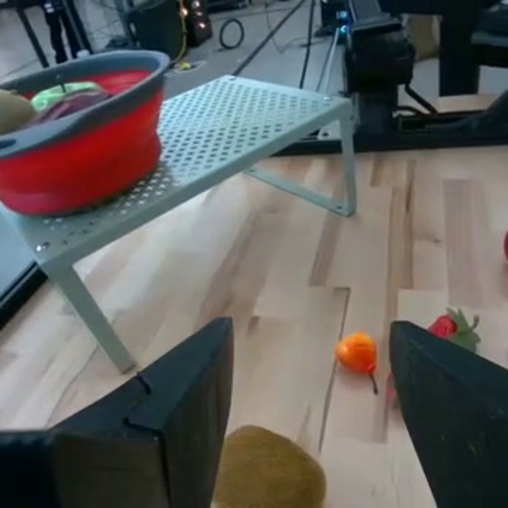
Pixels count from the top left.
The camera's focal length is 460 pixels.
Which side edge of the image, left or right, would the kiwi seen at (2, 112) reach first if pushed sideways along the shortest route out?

left

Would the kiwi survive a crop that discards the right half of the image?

yes

